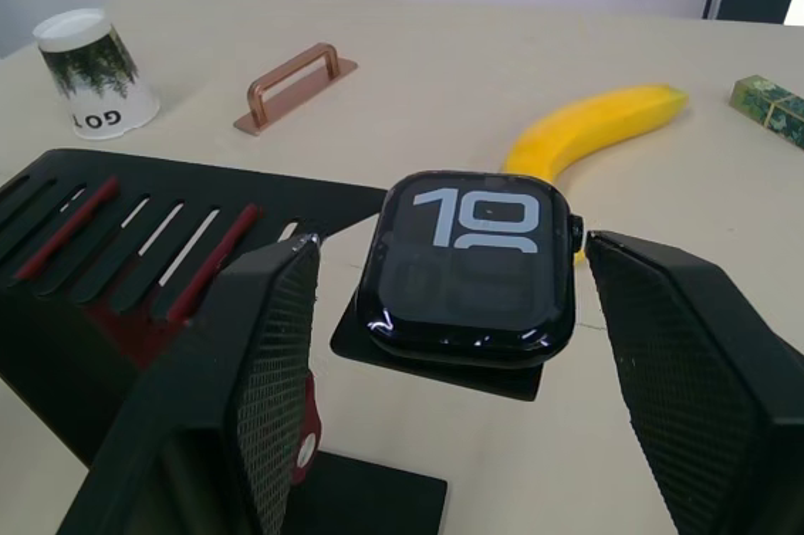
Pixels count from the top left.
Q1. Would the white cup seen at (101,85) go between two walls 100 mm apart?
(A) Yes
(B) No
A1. (A) Yes

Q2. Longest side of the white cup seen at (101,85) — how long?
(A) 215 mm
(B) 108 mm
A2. (B) 108 mm

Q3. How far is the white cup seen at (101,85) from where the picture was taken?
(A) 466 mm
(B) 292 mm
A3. (A) 466 mm

